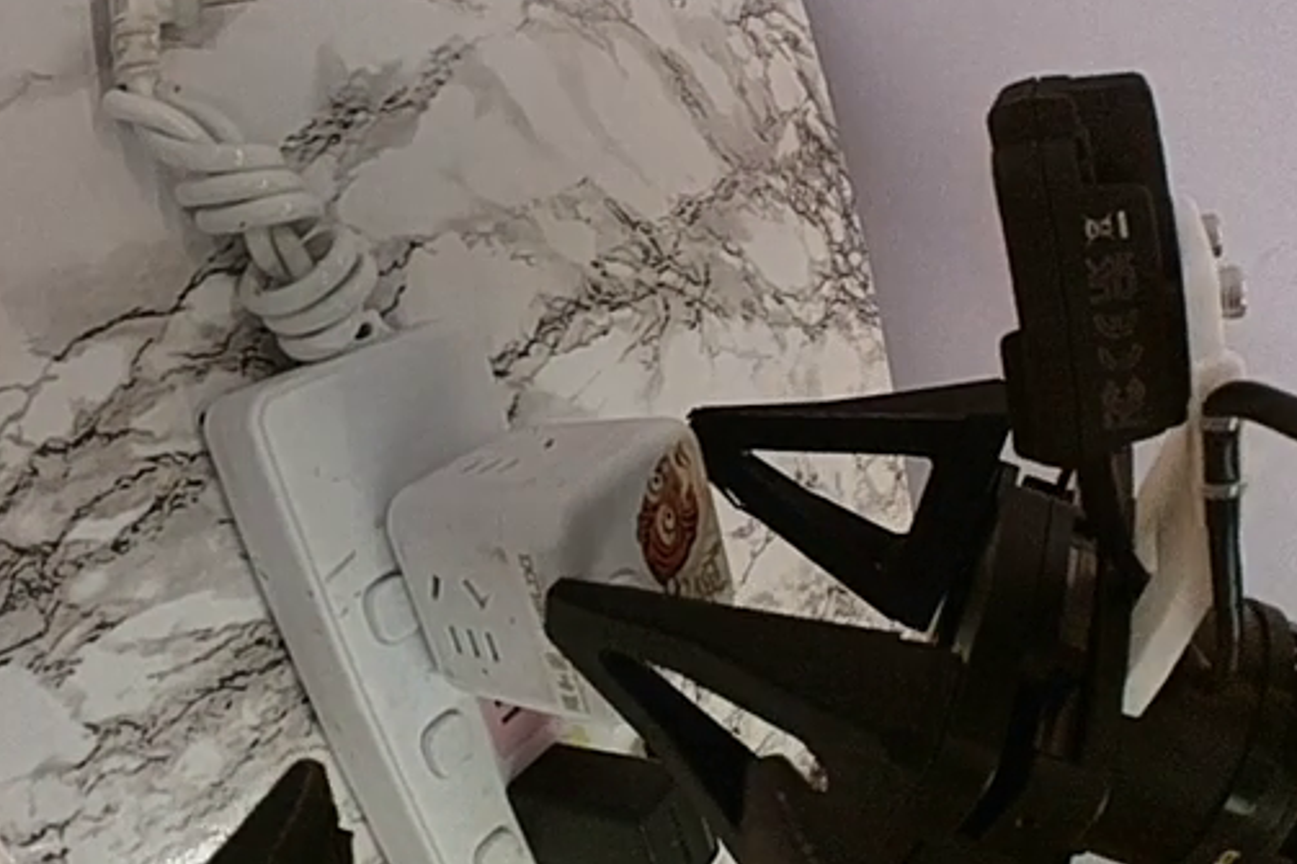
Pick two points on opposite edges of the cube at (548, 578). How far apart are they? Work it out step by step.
True span: about 7.7 cm
Opposite edges: (415, 619), (718, 526)
Apparent span = sqrt((718 - 415)^2 + (619 - 526)^2) = 317 px
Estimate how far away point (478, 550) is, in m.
0.181
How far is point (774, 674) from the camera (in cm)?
12.5
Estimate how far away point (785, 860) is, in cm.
7.0
